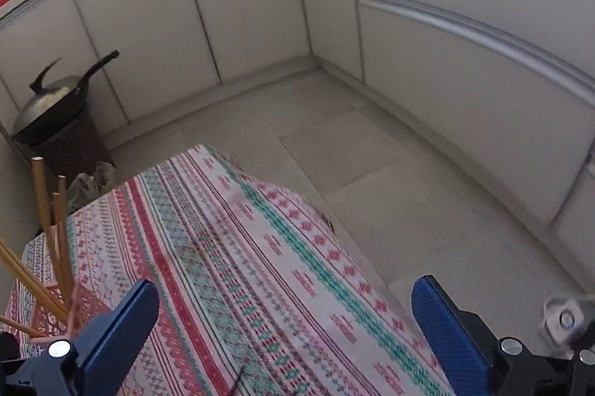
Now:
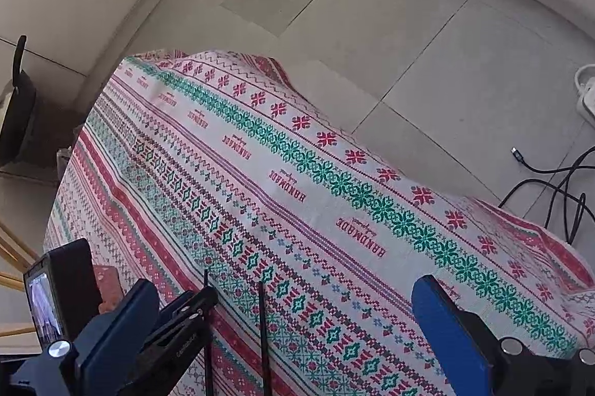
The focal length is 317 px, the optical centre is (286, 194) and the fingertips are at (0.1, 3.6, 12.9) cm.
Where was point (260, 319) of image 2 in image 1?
out of view
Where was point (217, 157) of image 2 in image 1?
[283, 283]
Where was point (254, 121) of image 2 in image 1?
[326, 270]
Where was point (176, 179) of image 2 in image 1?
[235, 282]
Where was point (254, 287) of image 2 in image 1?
[286, 394]
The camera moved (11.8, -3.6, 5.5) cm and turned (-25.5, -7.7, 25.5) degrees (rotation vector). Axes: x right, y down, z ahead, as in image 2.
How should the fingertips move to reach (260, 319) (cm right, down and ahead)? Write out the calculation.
Match in image 1: out of view, so can't triangulate
Depth ≈ 23.6 cm
Right of the camera ≈ -2.0 cm
Down from the camera ≈ 9.9 cm
From the fingertips = (right, down, depth) − fingertips = (-2.0, 9.9, 23.6) − (0.1, 3.6, 12.9) = (-2.1, 6.3, 10.7) cm
Would closing now pinch that exact spot? no
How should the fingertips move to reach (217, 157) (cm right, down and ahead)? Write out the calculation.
Match in image 1: (283, 283)
Lens distortion: small
Corrected for the turn = (283, 283) rotated by (25.5, 7.7, -25.5) degrees = (332, 127)
Disparity in x = 332 − 217 = 115 px
Pixels from centre = 332 − 286 = 46 px
Depth = (focal length × move right − pixels from centre × move ahead) / disparity = (317 × 11.8 − 46 × 5.5) / 115 = (3740.6 − 253) / 115 = 3487.6 / 115 = 30.3 cm
Right of the camera = (x − centre x) × depth / focal length = (217 − 286) × 30.3 / 317 = -6.6 cm
Down from the camera = (y − centre y) × depth / focal length = (157 − 194) × 30.3 / 317 = -3.5 cm
From the fingertips = (right, down, depth) − fingertips = (-6.6, -3.5, 30.3) − (0.1, 3.6, 12.9) = (-6.7, -7.1, 17.4) cm
Would closing now pinch that exact spot? no
